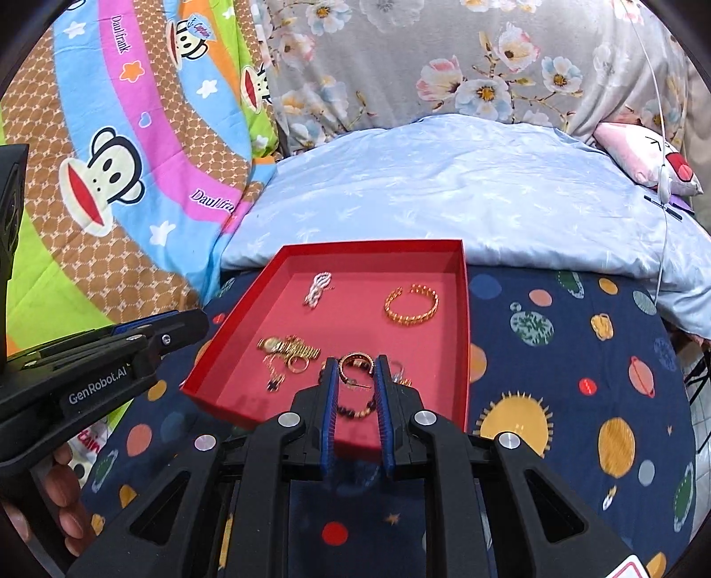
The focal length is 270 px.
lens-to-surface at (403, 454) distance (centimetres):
6.7
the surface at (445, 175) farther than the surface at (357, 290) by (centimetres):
16.2
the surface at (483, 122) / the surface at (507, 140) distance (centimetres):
15.3
